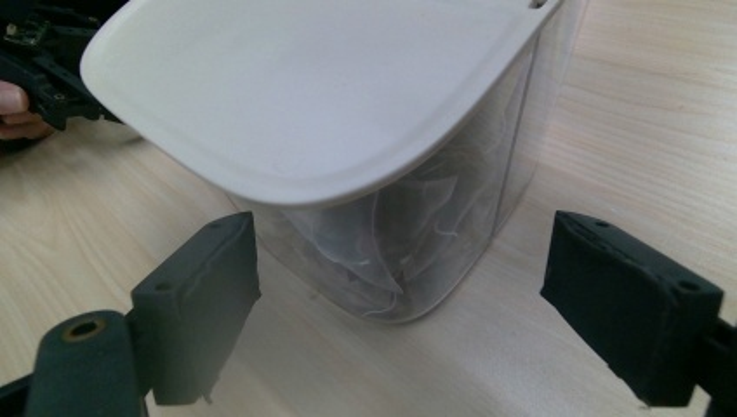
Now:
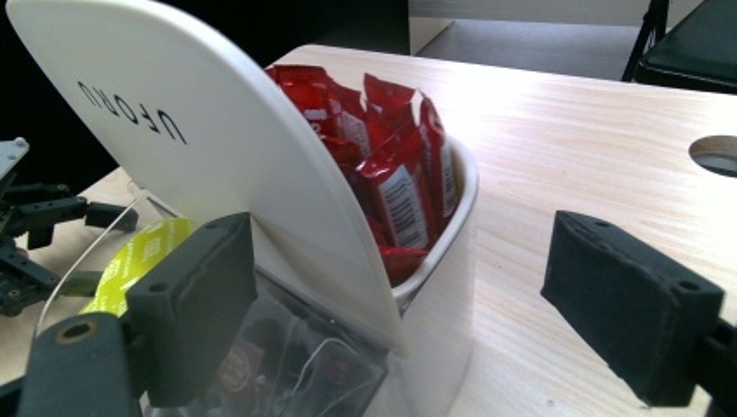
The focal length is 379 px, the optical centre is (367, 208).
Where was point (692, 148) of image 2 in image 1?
out of view
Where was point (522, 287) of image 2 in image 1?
[584, 121]
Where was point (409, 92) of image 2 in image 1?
out of view
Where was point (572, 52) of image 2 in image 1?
out of view
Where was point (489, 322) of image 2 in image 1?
[550, 148]
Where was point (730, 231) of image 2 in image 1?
out of view
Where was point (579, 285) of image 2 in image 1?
on the gripper
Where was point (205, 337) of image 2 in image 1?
on the gripper
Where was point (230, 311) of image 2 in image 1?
on the gripper
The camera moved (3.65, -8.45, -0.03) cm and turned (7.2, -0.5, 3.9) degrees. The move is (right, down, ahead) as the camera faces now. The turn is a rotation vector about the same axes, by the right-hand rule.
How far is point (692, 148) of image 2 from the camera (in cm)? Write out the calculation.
Match in image 1: out of view, so can't triangulate
Depth by eye ≈ 29.6 cm
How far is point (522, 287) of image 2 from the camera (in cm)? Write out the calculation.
Match in image 1: (584, 121)
Lens distortion: small
Corrected for the turn = (584, 121) rotated by (-7.2, 0.5, -3.9) degrees = (579, 155)
Disparity in y = 155 − 287 = -132 px
Pixels from centre = 155 − 208 = -53 px
Depth = (focal length × move down − pixels from centre × move ahead) ÷ disparity = (379 × (-8.45) − (-53) × (-0.03)) ÷ (-132) = (-3202.55 − 1.59) ÷ (-132) = -3204.14 ÷ (-132) = 24.3 cm
